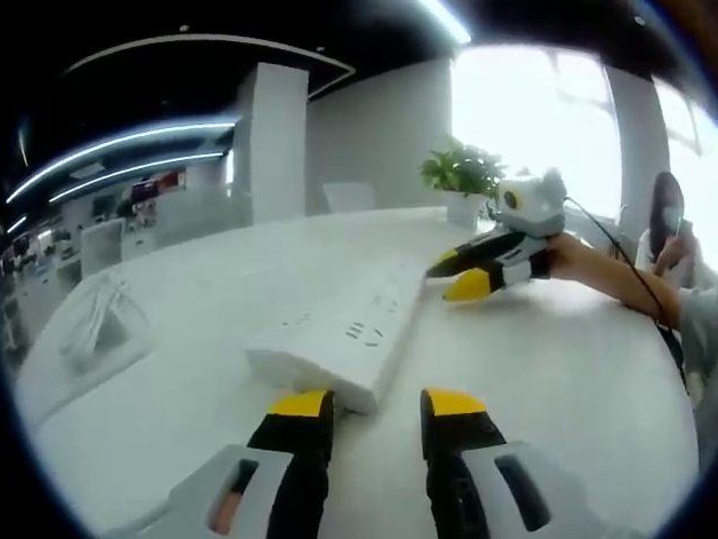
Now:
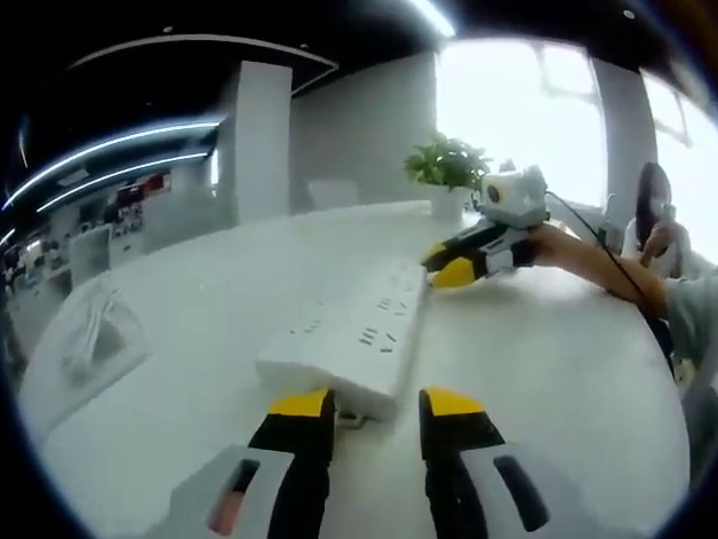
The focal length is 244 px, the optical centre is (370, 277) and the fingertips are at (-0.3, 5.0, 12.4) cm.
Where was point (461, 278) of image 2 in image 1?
[476, 289]
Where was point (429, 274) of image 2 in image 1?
[434, 278]
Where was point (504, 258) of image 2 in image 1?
[522, 269]
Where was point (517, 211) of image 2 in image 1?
[534, 217]
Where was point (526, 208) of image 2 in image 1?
[544, 215]
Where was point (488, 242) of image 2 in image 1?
[505, 251]
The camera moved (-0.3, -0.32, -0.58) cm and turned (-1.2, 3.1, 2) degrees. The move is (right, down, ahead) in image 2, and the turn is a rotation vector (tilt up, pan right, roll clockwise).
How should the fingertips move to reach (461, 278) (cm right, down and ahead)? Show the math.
Same point in image 1: (476, 289)
Lens distortion: small
Corrected for the turn = (476, 289) rotated by (1.2, -3.1, -2) degrees = (461, 280)
Shift in y = 280 - 278 = 2 px, too small to triangulate
Depth ~ 24.1 cm
Right of the camera ~ 9.4 cm
Down from the camera ~ 0.1 cm
From the fingertips = (right, down, depth) - fingertips = (9.4, 0.1, 24.1) - (-0.3, 5.0, 12.4) = (9.7, -4.9, 11.7) cm
Is that point where the fingertips would close? no
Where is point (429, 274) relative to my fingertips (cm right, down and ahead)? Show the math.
Same point in image 1: (434, 278)
Lens distortion: small
Corrected for the turn = (434, 278) rotated by (1.2, -3.1, -2) degrees = (420, 271)
Shift in x = 420 - 429 = -9 px, too small to triangulate
Depth ~ 29.1 cm
Right of the camera ~ 7.1 cm
Down from the camera ~ -0.5 cm
From the fingertips = (right, down, depth) - fingertips = (7.1, -0.5, 29.1) - (-0.3, 5.0, 12.4) = (7.4, -5.5, 16.7) cm
Is that point where the fingertips would close? no
